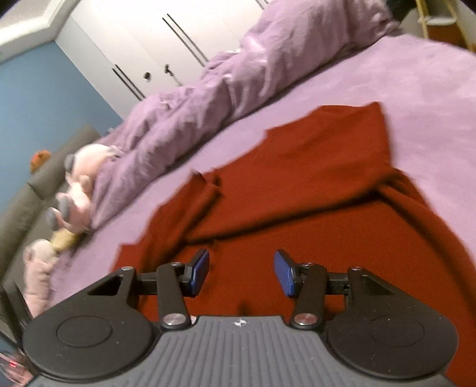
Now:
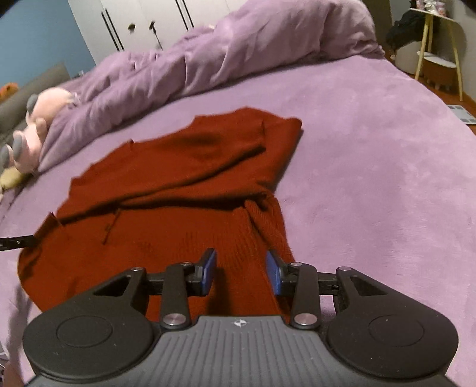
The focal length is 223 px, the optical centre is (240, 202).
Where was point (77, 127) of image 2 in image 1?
[128, 176]
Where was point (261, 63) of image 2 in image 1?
[303, 67]
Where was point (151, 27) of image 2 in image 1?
[166, 71]
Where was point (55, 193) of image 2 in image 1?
[120, 245]
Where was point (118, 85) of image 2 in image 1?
[161, 125]
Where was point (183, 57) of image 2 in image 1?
[223, 80]
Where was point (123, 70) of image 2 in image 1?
[159, 111]
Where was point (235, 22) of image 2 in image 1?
[259, 36]
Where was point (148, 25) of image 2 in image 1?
[163, 69]
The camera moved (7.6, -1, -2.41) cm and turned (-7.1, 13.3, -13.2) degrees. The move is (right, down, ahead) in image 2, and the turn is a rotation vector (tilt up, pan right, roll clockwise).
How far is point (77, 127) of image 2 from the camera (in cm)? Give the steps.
Same point in image 1: (128, 176)
Lens distortion: too large to triangulate
Depth ≈ 57.5 cm
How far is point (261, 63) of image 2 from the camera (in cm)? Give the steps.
Same point in image 1: (303, 67)
Lens distortion: too large to triangulate
Depth ≈ 48.1 cm
